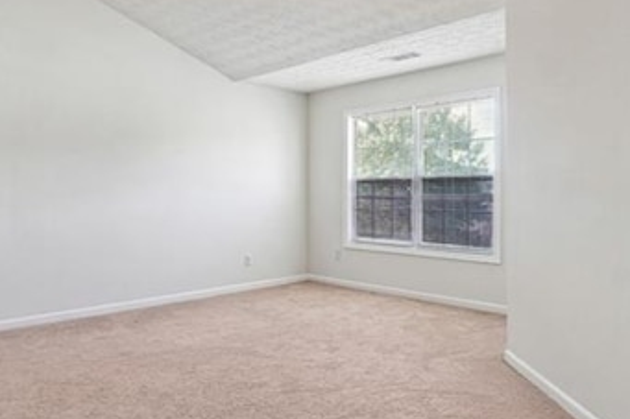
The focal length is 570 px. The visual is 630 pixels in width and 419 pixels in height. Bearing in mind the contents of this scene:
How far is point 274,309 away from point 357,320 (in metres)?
0.89

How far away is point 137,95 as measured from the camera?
5547 millimetres

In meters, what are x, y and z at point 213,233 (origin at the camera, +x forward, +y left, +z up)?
(6.24, 1.13, -0.26)

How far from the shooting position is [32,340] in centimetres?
437

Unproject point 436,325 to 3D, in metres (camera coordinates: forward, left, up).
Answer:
(4.97, -1.02, -0.98)

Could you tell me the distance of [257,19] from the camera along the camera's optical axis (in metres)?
4.97

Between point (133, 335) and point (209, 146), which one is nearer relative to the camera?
point (133, 335)

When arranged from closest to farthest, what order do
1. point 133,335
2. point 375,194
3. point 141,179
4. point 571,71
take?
point 571,71 < point 133,335 < point 141,179 < point 375,194

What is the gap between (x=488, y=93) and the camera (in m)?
5.47

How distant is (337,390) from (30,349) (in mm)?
2338

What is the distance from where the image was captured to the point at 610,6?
2.60 metres

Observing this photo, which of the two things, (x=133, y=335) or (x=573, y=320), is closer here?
(x=573, y=320)

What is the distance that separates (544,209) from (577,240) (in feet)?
1.39

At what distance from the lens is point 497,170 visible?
547 centimetres

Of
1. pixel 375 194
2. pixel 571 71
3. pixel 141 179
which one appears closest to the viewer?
pixel 571 71

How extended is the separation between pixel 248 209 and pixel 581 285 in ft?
13.9

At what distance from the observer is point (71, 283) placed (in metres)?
5.09

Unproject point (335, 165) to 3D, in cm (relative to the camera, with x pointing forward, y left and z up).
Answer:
(698, -23, 55)

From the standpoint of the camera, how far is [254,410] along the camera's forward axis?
3.06m

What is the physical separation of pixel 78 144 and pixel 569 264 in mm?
4156

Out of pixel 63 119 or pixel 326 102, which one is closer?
pixel 63 119

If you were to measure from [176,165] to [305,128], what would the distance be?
1992 millimetres

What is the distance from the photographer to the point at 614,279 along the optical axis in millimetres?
2626
